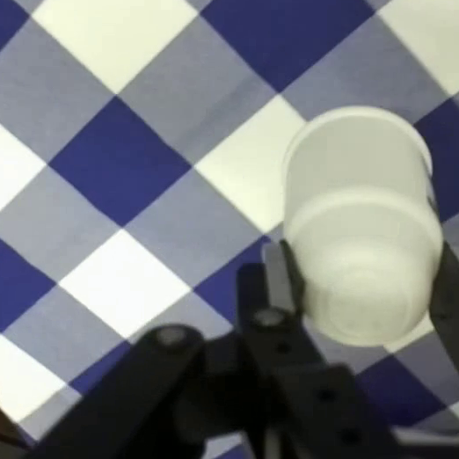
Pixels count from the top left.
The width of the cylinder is 0.037 meters.
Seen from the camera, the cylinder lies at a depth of 0.169 meters.
